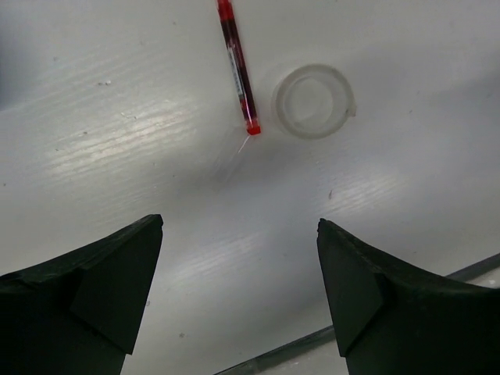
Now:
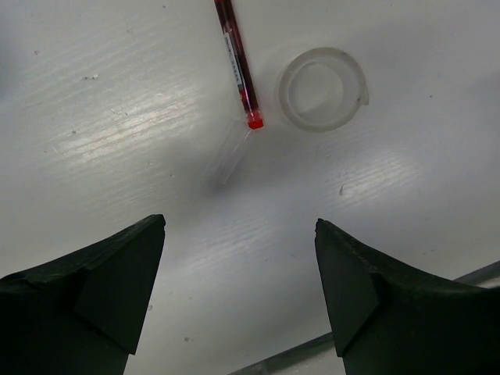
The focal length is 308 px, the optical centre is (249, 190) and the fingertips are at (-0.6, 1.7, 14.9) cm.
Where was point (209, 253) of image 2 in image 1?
[207, 251]
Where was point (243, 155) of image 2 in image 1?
[241, 159]
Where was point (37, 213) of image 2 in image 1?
[44, 209]
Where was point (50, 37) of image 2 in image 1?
[69, 46]
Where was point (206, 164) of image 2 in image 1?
[207, 167]
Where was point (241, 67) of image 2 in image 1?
[242, 79]
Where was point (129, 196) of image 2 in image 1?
[133, 194]
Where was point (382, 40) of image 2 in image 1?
[368, 60]
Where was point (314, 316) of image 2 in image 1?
[307, 314]
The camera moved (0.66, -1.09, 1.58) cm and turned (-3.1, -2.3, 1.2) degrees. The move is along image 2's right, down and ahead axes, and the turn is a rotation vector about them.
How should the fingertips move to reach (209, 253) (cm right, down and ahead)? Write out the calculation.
Match in image 1: (207, 251)
Lens distortion: small
Corrected for the turn = (207, 251) rotated by (3.1, 2.3, -1.2) degrees = (221, 234)
Shift in y = 234 - 253 = -19 px
Pixels from centre = 234 - 190 = 44 px
Depth = (focal length * move down - pixels from centre * move ahead) / shift = (308 * (-1.09) - 44 * 1.58) / (-19) = (-335.72 - 69.52) / (-19) = -405.24 / (-19) = 21.3 cm
Right of the camera = (x - centre x) * depth / focal length = (209 - 249) * 21.3 / 308 = -2.8 cm
Down from the camera = (y - centre y) * depth / focal length = (253 - 190) * 21.3 / 308 = 4.4 cm
From the fingertips = (right, down, depth) - fingertips = (-2.8, 4.4, 21.3) - (-0.6, 1.7, 14.9) = (-2.2, 2.7, 6.4) cm
Is that point where the fingertips would close? no
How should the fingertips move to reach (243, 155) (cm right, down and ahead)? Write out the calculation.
Match in image 1: (241, 159)
Lens distortion: small
Corrected for the turn = (241, 159) rotated by (3.1, 2.3, -1.2) degrees = (253, 142)
Shift in y = 142 - 155 = -13 px
Pixels from centre = 142 - 190 = -48 px
Depth = (focal length * move down - pixels from centre * move ahead) / shift = (308 * (-1.09) - (-48) * 1.58) / (-13) = (-335.72 - (-75.84)) / (-13) = -259.88 / (-13) = 20.0 cm
Right of the camera = (x - centre x) * depth / focal length = (243 - 249) * 20.0 / 308 = -0.4 cm
Down from the camera = (y - centre y) * depth / focal length = (155 - 190) * 20.0 / 308 = -2.3 cm
From the fingertips = (right, down, depth) - fingertips = (-0.4, -2.3, 20.0) - (-0.6, 1.7, 14.9) = (0.2, -4.0, 5.1) cm
Is that point where the fingertips would close? no
